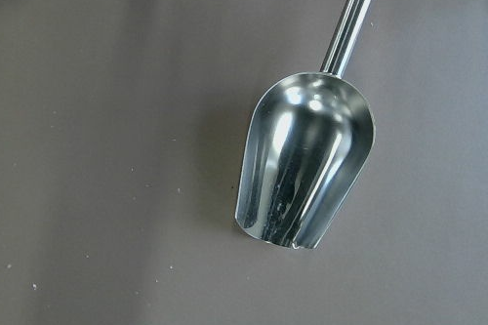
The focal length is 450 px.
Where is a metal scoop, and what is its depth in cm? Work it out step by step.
Pixel: (310, 139)
Opposite edges: (278, 82), (373, 129)
Span in the image = sqrt((373 - 278)^2 + (129 - 82)^2) = 106 px
Physical span ≈ 8.2 cm
Depth = focal length * physical span / span in the image = 450 * 8.2 / 106 = 34.8 cm
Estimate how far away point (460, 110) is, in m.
0.398
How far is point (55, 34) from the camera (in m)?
0.395
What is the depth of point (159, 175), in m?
0.385
